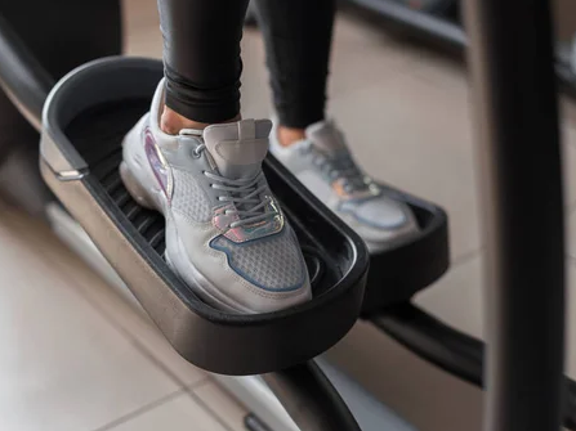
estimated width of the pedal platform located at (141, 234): 0.19 m
